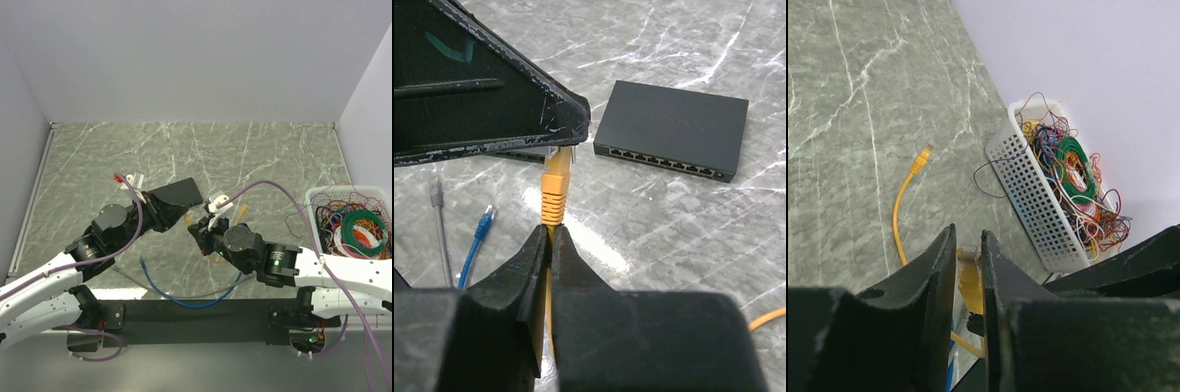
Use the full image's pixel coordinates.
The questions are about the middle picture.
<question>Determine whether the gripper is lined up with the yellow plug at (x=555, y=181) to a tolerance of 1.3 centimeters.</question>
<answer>No</answer>
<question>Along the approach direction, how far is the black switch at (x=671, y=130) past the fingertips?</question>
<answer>21.3 centimeters more.</answer>
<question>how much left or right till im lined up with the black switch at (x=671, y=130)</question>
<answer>Maybe 12.9 centimeters right.</answer>
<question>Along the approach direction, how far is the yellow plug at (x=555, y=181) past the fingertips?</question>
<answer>Around 0.5 centimeters forward.</answer>
